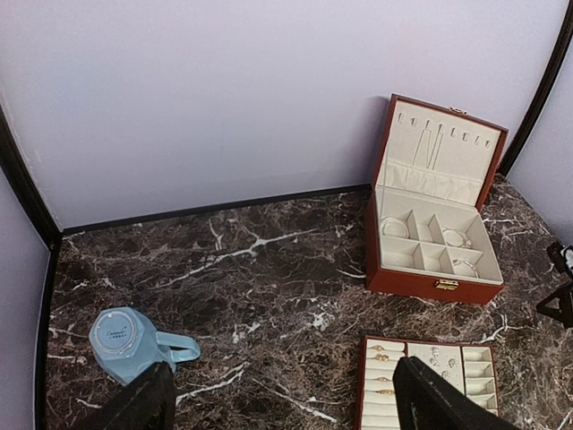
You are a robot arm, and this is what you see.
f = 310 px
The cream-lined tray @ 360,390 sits 0.297 m from the gripper's fingertips.
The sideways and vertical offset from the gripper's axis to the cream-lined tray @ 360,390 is 0.096 m right and 0.238 m down.
